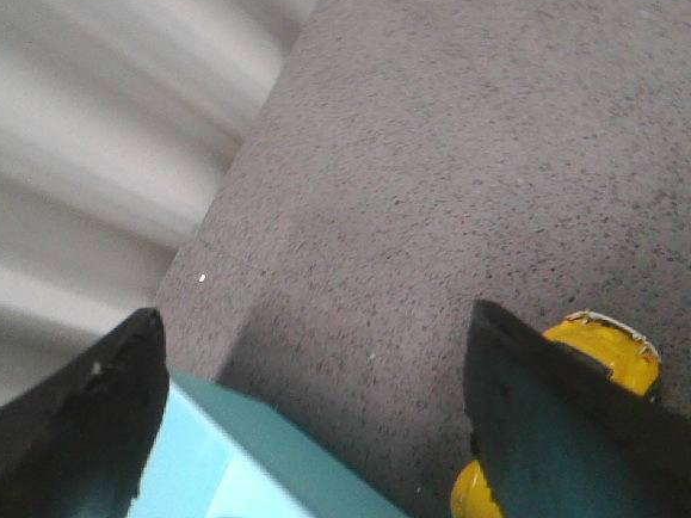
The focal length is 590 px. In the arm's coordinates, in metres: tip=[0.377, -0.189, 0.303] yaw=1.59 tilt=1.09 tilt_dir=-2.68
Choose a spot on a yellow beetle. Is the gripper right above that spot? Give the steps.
Yellow beetle: at (604, 341)
Spot straight below the gripper: (588, 492)
Error right in the picture ≈ 0.026 m
Error up in the picture ≈ 0.051 m
Picture right, in the arm's axes = (cos(yaw), sin(yaw)) = (cos(1.59), sin(1.59)) = (-0.019, 1.000)
Picture up, in the arm's axes = (-sin(yaw), cos(yaw)) = (-1.000, -0.019)
Move = error right * picture right + error up * picture up = 0.026 * (-0.019, 1.000) + 0.051 * (-1.000, -0.019) = (-0.051, 0.025) m
Goal = tip + move = (0.377, -0.189) + (-0.051, 0.025) = (0.326, -0.164) m
Length of the move = sqrt((-0.051)^2 + 0.025^2) = 0.057 m
Lined up (within 0.02 m)? 0.057 >= 0.02, so no
